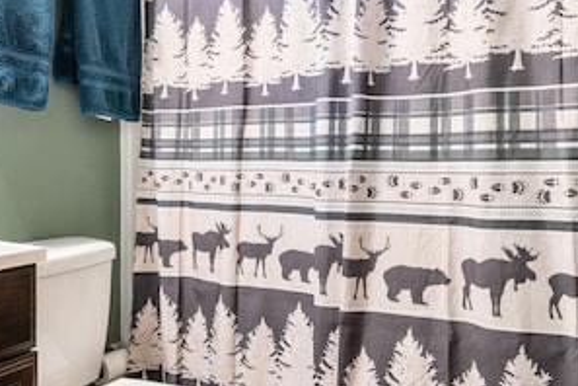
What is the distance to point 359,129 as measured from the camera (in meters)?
1.45

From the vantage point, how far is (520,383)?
1.30 metres

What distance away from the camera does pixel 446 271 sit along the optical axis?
1.38m

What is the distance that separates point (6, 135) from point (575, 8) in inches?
49.6

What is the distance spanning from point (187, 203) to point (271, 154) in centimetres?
29

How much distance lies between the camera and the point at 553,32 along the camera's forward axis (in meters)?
1.32

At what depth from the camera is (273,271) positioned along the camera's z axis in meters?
1.60

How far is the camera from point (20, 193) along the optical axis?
151cm

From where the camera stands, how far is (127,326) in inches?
71.8

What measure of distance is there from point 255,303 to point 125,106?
66 cm

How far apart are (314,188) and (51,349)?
739mm

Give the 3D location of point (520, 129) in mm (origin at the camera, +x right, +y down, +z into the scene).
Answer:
(441, -118, 1331)

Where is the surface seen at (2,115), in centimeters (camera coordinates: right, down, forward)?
(-72, -20, 146)

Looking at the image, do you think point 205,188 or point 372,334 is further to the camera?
point 205,188

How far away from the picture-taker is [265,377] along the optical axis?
1605 mm

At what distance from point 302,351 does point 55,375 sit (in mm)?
615

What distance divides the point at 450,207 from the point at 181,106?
2.56 ft

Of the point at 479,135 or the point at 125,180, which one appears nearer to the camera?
the point at 479,135

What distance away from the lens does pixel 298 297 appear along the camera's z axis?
5.15 feet

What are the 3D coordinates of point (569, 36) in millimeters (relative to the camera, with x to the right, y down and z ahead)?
(509, -287, 1302)

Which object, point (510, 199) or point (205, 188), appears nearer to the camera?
point (510, 199)
